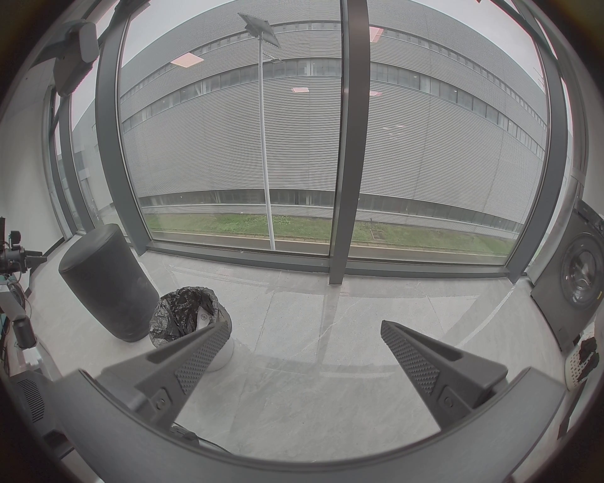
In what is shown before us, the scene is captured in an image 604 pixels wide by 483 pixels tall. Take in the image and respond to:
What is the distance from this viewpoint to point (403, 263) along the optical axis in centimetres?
82.7

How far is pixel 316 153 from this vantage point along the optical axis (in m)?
0.625

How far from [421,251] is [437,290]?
234mm

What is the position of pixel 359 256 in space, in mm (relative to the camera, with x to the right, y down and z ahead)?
(322, 80, 873)

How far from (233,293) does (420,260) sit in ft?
3.427

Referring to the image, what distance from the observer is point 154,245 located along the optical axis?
99.2 cm

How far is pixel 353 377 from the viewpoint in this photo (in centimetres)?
43.5

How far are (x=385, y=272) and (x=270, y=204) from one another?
0.688 metres

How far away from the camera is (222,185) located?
0.763m

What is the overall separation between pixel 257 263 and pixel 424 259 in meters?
0.977

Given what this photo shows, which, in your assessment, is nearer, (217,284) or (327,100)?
(327,100)

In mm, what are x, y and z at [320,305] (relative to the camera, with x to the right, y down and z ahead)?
(83, 276, 688)

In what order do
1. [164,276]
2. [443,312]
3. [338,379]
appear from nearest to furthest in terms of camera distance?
1. [338,379]
2. [443,312]
3. [164,276]

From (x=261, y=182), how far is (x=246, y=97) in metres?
0.388

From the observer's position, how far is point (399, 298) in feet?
2.261

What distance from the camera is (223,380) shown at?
41.5cm

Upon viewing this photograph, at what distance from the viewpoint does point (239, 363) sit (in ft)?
1.553

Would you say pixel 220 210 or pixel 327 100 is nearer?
pixel 327 100

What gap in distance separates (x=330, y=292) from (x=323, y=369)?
1.142 ft

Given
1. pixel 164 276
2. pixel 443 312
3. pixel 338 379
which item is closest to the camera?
pixel 338 379

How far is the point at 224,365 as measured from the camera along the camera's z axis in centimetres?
46.0

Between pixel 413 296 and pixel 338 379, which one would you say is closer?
pixel 338 379

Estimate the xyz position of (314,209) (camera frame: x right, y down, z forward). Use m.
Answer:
(0.063, -0.155, 0.772)
